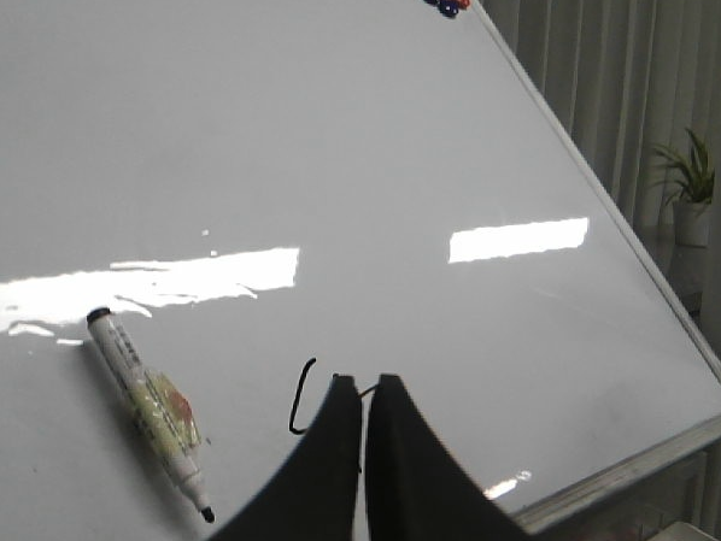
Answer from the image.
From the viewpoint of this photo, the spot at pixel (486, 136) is 616 mm away.
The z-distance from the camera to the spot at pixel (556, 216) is 603 mm.
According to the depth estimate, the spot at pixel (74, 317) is 328 mm from the camera.
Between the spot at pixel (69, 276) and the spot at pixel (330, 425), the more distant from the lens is the spot at pixel (69, 276).
